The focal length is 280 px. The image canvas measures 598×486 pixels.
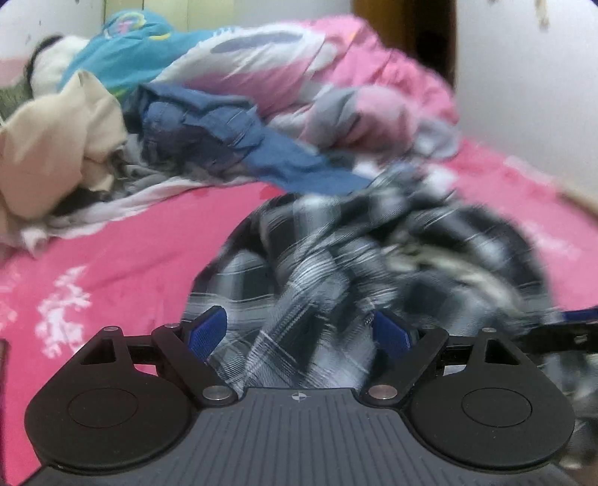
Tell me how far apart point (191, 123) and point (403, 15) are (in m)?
2.682

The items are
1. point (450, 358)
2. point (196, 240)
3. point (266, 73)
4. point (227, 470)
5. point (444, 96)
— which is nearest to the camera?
point (227, 470)

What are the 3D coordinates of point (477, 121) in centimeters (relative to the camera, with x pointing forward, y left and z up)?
(154.8, -124.3, 87.3)

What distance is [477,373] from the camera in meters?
0.061

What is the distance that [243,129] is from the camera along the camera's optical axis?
449 millimetres

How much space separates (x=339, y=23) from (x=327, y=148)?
0.561m

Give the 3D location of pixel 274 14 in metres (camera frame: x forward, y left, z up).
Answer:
(1.769, 0.219, 1.960)

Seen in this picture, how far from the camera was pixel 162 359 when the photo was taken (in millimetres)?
78

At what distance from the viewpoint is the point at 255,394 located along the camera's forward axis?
0.062 metres

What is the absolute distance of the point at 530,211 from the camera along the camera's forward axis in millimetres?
386

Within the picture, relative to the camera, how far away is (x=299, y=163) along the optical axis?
49.0 centimetres

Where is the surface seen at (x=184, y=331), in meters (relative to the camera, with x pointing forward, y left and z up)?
(0.098, 0.045, -0.033)

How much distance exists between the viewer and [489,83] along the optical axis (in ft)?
4.317

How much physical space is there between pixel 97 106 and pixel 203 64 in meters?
0.225

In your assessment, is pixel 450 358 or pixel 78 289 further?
pixel 78 289

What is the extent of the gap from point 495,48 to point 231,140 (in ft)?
6.249

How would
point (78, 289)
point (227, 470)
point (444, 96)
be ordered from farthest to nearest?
point (444, 96) > point (78, 289) > point (227, 470)

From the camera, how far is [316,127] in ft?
1.822

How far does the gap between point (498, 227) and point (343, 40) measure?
0.785 m

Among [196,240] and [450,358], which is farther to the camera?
[196,240]

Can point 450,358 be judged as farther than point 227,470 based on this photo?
Yes

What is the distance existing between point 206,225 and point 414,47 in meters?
2.835

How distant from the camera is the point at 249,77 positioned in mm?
499
